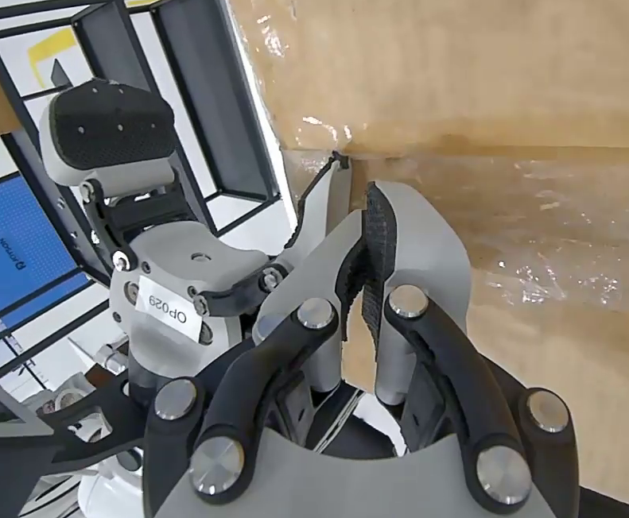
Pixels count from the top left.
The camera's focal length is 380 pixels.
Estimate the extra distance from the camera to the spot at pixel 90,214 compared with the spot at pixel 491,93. around 9.3 centimeters
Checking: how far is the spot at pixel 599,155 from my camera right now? around 7.7 centimeters
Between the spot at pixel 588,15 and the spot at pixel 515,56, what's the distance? around 1.7 centimeters
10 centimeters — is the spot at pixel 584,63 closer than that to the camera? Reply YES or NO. YES
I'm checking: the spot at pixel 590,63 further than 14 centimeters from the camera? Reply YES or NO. NO
